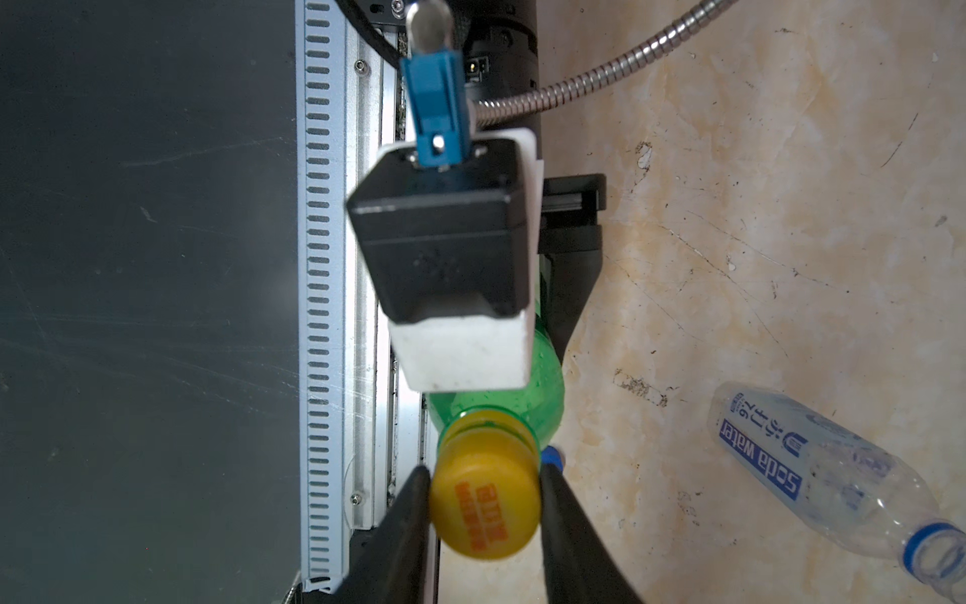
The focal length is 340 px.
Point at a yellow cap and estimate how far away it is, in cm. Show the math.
Location: (484, 489)
Edges: (431, 484), (539, 484)
Size in pixels = 539 - 431 = 108 px
True size ≈ 2.6 cm
Depth = focal length · true size / size in pixels = 340 · 2.6 / 108 = 8.2 cm
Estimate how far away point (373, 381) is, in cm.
31.2
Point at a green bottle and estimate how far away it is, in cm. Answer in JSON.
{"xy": [498, 426], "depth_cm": 9.0}
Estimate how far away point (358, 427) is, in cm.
31.7
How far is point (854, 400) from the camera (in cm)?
31.8
